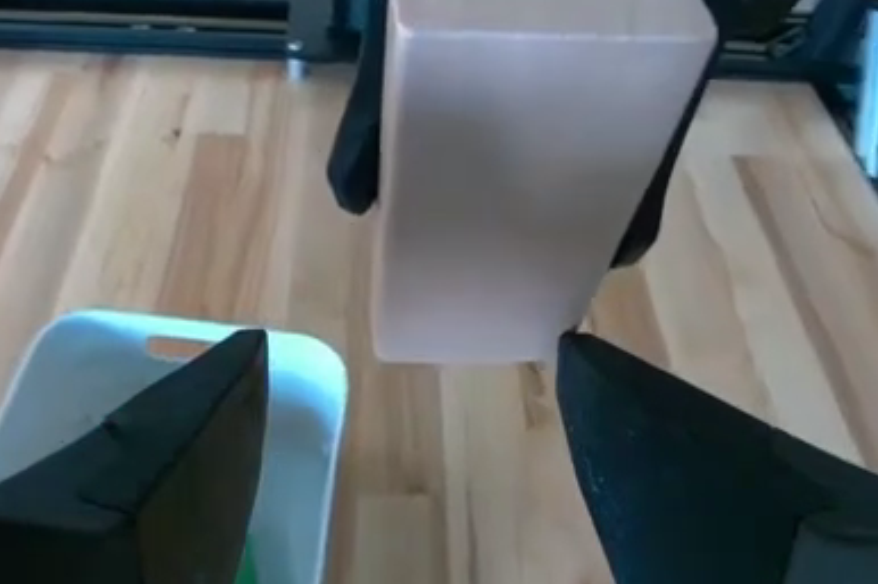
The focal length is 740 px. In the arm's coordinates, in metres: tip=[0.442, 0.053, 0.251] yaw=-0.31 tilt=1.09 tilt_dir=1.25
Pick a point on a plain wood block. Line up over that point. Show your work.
Plain wood block: pixel (549, 48)
Going straight down, the gripper lands: below the picture
Offset right in the picture ≈ 0.014 m
Offset up in the picture ≈ 0.020 m
Picture right, in the arm's axes = (cos(yaw), sin(yaw)) = (cos(-0.31), sin(-0.31)) = (0.952, -0.305)
Picture up, in the arm's axes = (-sin(yaw), cos(yaw)) = (0.305, 0.952)
Move = offset right * picture right + offset up * picture up = 0.014 * (0.952, -0.305) + 0.020 * (0.305, 0.952) = (0.019, 0.015) m
Goal = tip + move = (0.442, 0.053) + (0.019, 0.015) = (0.461, 0.068) m
Length of the move = sqrt(0.019^2 + 0.015^2) = 0.024 m
Already lined up (within 0.02 m)? 0.024 >= 0.02, so no
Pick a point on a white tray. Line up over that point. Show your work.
White tray: pixel (89, 366)
Going straight down, the gripper lands: below the picture
Offset right in the picture ≈ -0.137 m
Offset up in the picture ≈ 0.135 m
Picture right, in the arm's axes = (cos(yaw), sin(yaw)) = (cos(-0.31), sin(-0.31)) = (0.952, -0.305)
Picture up, in the arm's axes = (-sin(yaw), cos(yaw)) = (0.305, 0.952)
Move = offset right * picture right + offset up * picture up = -0.137 * (0.952, -0.305) + 0.135 * (0.305, 0.952) = (-0.089, 0.170) m
Goal = tip + move = (0.442, 0.053) + (-0.089, 0.170) = (0.353, 0.223) m
Length of the move = sqrt((-0.089)^2 + 0.170^2) = 0.192 m
Already lined up (within 0.02 m)? 0.192 >= 0.02, so no
